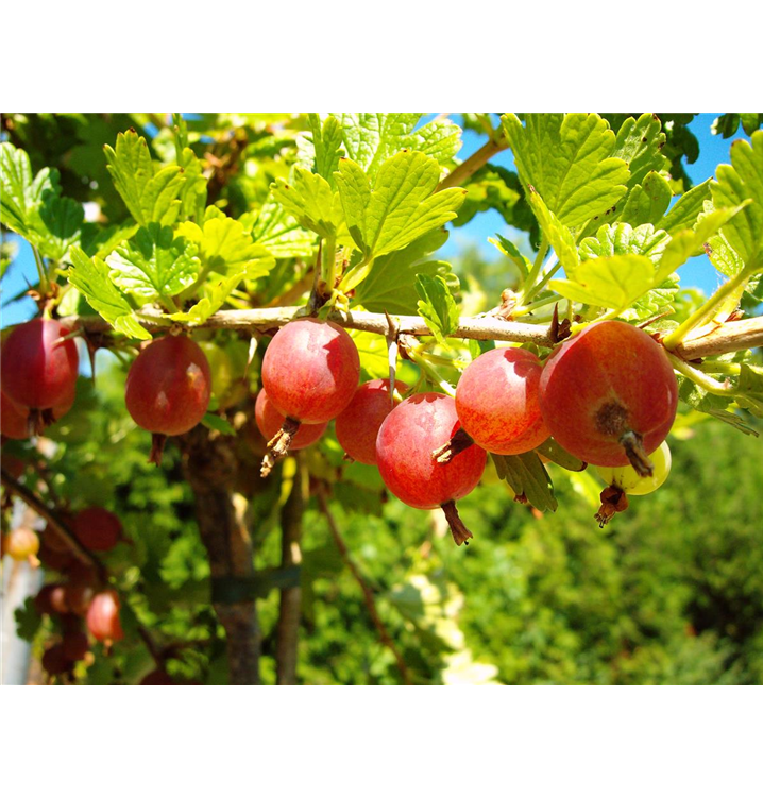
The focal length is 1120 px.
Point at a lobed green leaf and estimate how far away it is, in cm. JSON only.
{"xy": [569, 163], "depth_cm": 19.8}
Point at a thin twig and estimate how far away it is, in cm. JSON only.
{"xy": [342, 320], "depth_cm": 21.3}
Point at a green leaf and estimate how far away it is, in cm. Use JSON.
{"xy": [395, 202], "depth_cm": 19.9}
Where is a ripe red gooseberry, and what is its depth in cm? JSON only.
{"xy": [609, 395], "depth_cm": 17.1}
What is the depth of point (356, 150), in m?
0.228
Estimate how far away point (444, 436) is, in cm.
19.0
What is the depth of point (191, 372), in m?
0.220
